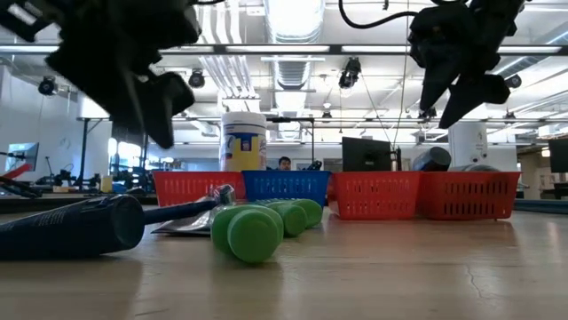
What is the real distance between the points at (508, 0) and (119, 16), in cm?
42.5
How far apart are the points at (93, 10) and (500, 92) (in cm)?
46.4
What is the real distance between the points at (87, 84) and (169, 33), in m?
0.095
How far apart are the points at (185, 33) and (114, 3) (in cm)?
6.1
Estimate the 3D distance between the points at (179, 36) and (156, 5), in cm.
3.8
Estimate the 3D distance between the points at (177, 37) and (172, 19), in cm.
2.4
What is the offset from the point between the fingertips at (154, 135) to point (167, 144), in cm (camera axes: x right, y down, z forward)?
0.2, 0.6, 2.0
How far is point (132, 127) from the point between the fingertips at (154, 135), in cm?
2.5
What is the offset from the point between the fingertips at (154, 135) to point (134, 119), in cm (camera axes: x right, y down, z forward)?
-0.5, -1.0, -2.3
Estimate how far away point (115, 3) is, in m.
0.248
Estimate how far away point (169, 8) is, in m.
0.248
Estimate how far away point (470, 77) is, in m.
0.394
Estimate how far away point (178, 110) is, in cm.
35.0
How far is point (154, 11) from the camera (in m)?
0.250
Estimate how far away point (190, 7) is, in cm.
27.6
